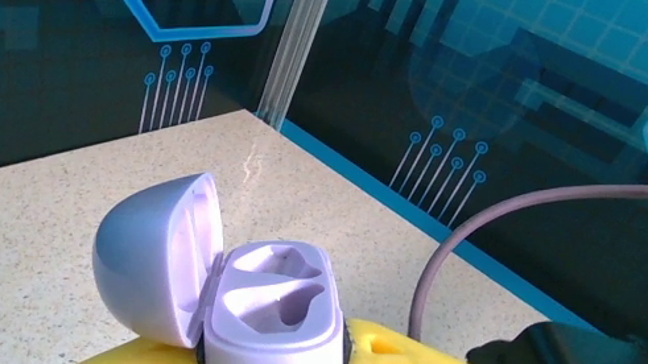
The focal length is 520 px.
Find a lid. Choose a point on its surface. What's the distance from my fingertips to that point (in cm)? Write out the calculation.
Where the fingertips would meet: at (276, 351), depth: about 9.3 cm
Lid: at (159, 239), depth: about 7.5 cm
Forward = object depth - fingertip depth = 7.5 - 9.3 = -1.8 cm
Right of the fingertips: about -1.7 cm
Down from the fingertips: about -2.3 cm
Total distance = sqrt(forward^2 + right^2 + down^2) = sqrt((-1.8)^2 + (-1.7)^2 + (-2.3)^2) = 3.4 cm
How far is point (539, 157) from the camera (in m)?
0.684
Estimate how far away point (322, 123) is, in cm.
89.6
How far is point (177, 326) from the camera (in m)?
0.073
